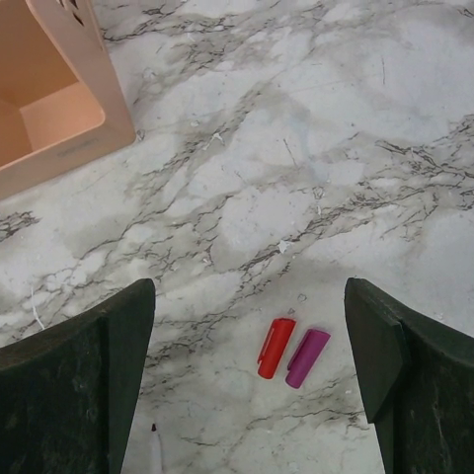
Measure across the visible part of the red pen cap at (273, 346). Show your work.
Actual span ≈ 4.2 cm
Edges: (261, 376), (285, 318)
Apparent span = √((285 - 261)² + (376 - 318)²) = 63 px
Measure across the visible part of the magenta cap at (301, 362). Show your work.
Actual span ≈ 4.1 cm
Edges: (289, 384), (320, 330)
Apparent span = √((320 - 289)² + (384 - 330)²) = 62 px
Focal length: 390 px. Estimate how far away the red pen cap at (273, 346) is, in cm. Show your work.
Distance = focal length × actual span / apparent span = 390 × 4.2 / 63 = 26.0 cm
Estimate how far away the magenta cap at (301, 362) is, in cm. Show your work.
Distance = focal length × actual span / apparent span = 390 × 4.1 / 62 = 25.8 cm
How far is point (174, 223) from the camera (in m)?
0.278
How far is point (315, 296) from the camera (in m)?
0.262
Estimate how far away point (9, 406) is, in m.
0.063
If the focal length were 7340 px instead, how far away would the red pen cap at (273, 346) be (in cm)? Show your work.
Distance = focal length × actual span / apparent span = 7340 × 4.2 / 63 = 489.3 cm
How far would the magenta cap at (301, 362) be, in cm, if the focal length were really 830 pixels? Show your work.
Distance = focal length × actual span / apparent span = 830 × 4.1 / 62 = 54.9 cm
